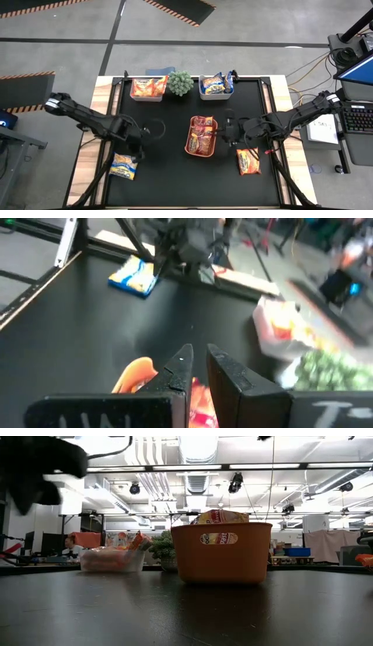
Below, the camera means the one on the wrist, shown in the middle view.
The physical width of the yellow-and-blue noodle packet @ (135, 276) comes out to 10.6 cm.
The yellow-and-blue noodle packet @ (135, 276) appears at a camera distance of 52.2 cm.
